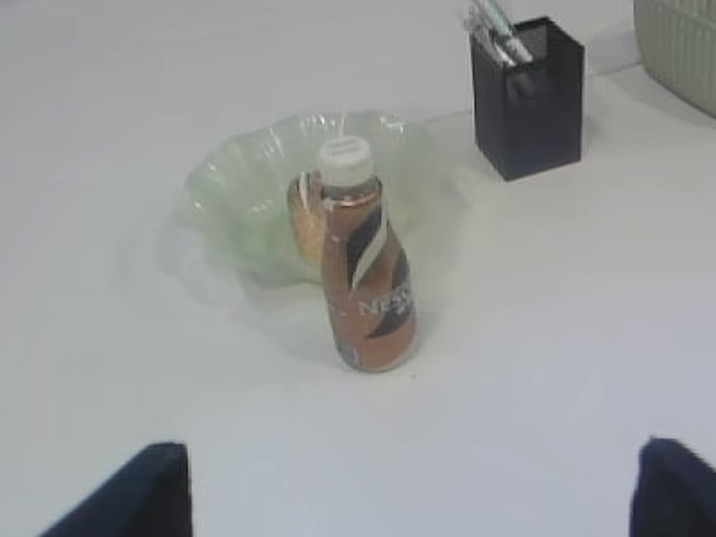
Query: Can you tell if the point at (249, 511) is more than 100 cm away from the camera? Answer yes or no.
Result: No
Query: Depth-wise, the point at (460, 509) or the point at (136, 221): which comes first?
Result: point at (460, 509)
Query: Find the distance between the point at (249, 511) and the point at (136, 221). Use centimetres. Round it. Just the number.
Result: 34
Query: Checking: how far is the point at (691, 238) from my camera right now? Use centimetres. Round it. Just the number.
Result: 65
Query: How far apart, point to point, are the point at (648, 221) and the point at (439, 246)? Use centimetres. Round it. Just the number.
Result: 16
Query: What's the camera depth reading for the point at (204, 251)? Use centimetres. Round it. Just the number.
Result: 73
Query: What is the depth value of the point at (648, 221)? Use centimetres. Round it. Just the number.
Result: 68
